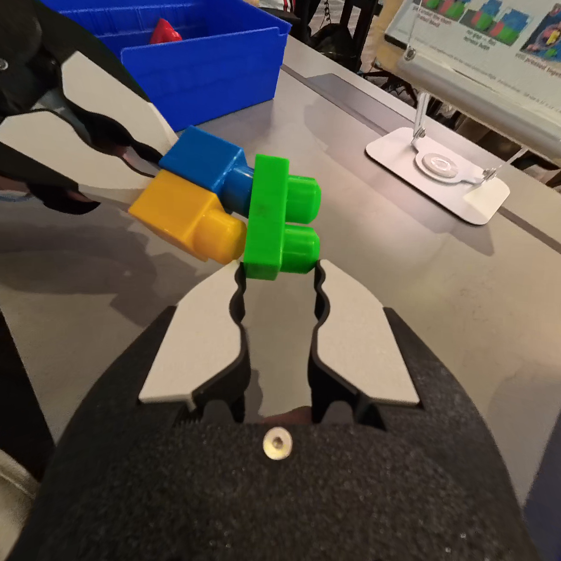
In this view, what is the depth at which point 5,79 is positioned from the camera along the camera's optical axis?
117 millimetres

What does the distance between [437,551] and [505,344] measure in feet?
1.005

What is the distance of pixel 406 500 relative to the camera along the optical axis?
4.2 cm

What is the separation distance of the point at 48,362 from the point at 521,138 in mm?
493

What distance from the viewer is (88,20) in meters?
0.347

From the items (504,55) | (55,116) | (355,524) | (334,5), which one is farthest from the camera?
(334,5)

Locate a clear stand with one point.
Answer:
(437, 173)

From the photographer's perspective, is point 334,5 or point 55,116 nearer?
point 55,116

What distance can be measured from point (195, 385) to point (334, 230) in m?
0.270

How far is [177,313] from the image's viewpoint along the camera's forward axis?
89 mm

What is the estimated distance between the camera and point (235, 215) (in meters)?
0.286

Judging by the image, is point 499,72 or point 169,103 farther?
point 169,103

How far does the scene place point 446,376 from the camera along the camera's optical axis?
2.65 inches

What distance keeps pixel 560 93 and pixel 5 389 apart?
0.673 meters

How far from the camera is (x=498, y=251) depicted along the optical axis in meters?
0.329

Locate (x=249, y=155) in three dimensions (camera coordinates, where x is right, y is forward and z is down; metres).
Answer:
(-0.046, 0.354, -0.188)

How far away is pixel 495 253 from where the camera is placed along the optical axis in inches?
12.78

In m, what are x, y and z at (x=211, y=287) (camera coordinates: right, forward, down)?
(-0.030, 0.102, 0.003)
